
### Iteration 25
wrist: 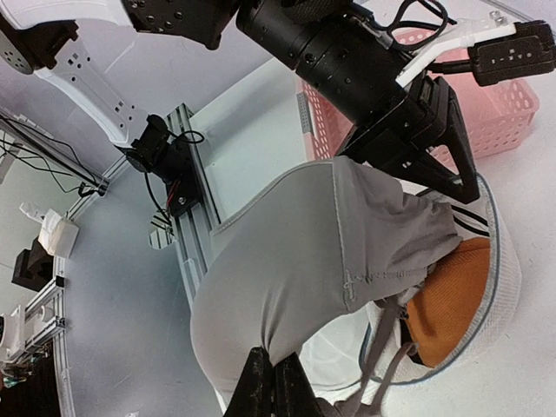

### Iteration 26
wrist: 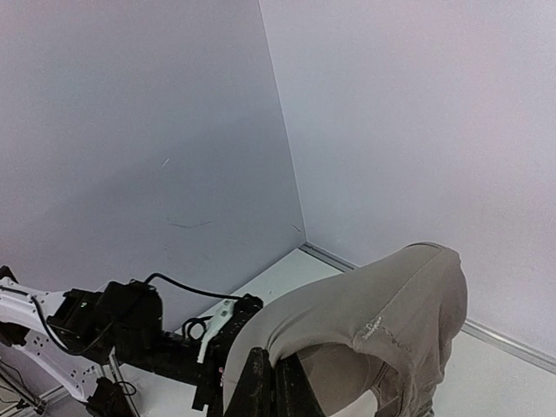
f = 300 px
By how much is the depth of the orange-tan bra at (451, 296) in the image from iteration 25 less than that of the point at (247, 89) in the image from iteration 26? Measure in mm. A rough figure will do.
564 millimetres.
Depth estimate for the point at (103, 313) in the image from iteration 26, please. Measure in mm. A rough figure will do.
About 264 millimetres.
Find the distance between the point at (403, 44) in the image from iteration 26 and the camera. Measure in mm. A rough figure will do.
About 484 millimetres.
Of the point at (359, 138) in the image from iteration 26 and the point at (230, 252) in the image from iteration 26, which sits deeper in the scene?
The point at (230, 252) in the image from iteration 26.
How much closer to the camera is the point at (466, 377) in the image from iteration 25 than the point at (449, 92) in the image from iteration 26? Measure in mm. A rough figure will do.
229 millimetres.
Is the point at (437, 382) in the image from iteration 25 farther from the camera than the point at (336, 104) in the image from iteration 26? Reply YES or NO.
NO.
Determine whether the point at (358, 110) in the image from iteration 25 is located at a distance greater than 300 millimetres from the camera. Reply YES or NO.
NO.
